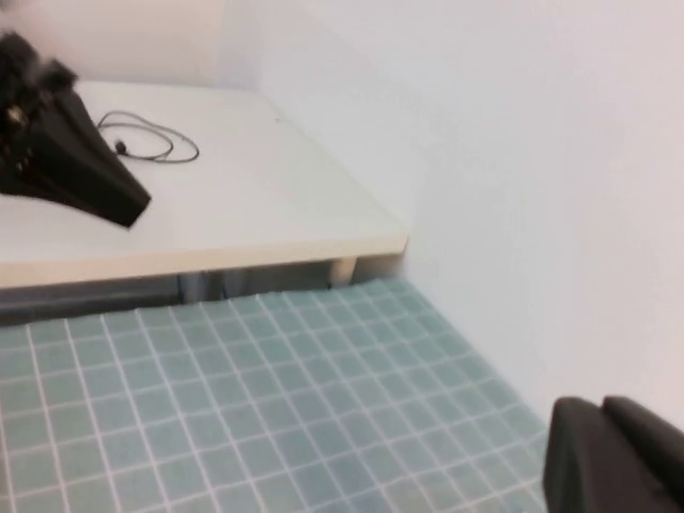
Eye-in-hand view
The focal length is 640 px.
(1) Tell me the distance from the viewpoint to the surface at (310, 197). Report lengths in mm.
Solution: It's 954 millimetres away.
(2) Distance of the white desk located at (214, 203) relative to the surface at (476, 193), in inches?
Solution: They're about 13.6 inches apart.
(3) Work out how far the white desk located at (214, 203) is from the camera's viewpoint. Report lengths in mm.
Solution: Close to 871 millimetres.
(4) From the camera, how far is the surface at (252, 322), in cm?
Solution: Roughly 80.3 centimetres.
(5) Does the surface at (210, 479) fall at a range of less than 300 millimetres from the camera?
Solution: no
